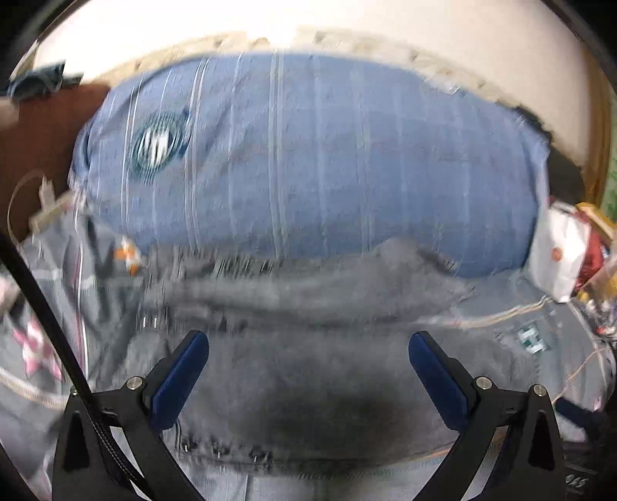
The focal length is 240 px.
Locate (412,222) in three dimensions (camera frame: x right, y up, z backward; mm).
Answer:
(200, 78, -414)

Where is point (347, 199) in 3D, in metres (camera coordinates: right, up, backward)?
(0.069, 0.109, -0.393)

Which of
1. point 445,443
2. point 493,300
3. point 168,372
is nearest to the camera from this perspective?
point 168,372

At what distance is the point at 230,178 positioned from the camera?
359 mm

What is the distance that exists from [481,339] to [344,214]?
31.9 centimetres

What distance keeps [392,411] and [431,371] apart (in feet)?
0.571

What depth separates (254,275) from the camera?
406 millimetres

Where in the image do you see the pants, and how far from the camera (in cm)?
(309,377), 24.5 cm

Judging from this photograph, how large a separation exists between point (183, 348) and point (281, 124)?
1.217ft

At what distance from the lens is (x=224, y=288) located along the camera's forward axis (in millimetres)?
342

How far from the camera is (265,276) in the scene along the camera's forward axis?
0.407 meters

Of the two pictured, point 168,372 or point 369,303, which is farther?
point 369,303

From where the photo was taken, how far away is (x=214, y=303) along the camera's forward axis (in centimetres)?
31.9

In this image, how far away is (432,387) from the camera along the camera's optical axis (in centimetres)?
7.9

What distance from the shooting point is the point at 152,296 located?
1.040 feet

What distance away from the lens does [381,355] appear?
27.3 cm

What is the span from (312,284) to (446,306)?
24.2 centimetres

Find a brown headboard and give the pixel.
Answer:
(42,127)

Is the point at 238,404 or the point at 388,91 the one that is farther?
the point at 388,91
